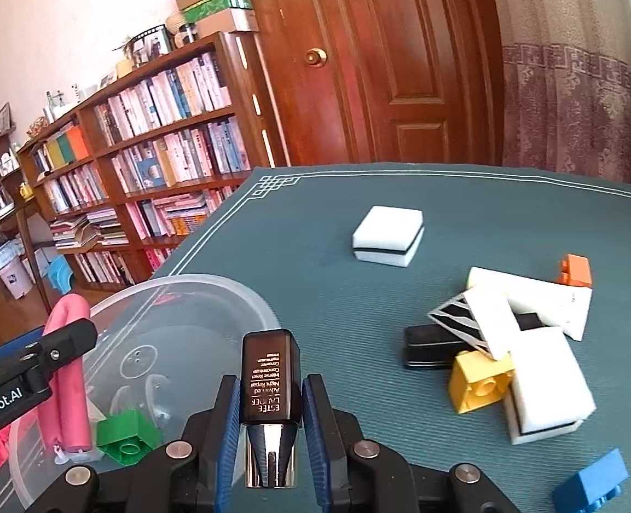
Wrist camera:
depth from camera for point <111, 428>
Answer in a sentence.
=> The range from the camera to point <111, 428> is 15 cm.
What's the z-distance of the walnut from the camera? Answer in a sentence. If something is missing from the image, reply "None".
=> None
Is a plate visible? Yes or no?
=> No
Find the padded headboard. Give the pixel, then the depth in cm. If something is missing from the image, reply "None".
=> None
Point to the small dark brown cosmetic bottle, then give the depth in cm. If something is missing from the image, reply "None".
=> <271, 377>, 11 cm
